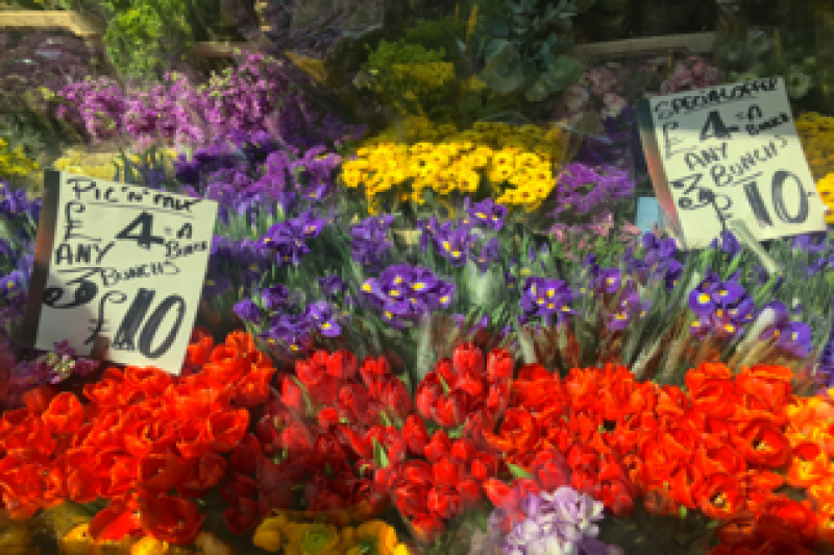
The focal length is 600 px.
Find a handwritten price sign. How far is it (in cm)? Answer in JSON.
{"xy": [119, 268], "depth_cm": 73.8}
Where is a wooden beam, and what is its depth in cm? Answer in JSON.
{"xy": [647, 46], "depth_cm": 143.6}
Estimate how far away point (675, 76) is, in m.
1.37
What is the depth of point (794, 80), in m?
1.38
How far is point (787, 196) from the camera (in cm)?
103.2
